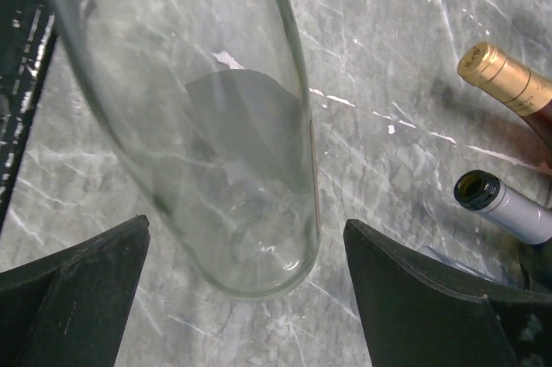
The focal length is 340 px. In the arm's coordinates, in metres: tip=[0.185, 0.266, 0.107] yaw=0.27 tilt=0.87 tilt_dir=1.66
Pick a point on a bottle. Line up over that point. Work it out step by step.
Bottle: pixel (542, 102)
Spot straight below the gripper: (222, 208)
Offset right in the image: about 0.231 m
Offset up in the image: about 0.077 m
Image right, in the arm's axes = (cos(yaw), sin(yaw)) = (cos(0.27), sin(0.27)) = (0.964, 0.267)
Image up, in the arm's axes = (-sin(yaw), cos(yaw)) = (-0.267, 0.964)
Move = offset right * image right + offset up * image up = 0.231 * (0.964, 0.267) + 0.077 * (-0.267, 0.964) = (0.202, 0.136) m
Goal = tip + move = (0.185, 0.266) + (0.202, 0.136) = (0.387, 0.402) m
Length of the move = sqrt(0.202^2 + 0.136^2) = 0.244 m
Already lined up (within 0.02 m)? 0.244 >= 0.02, so no
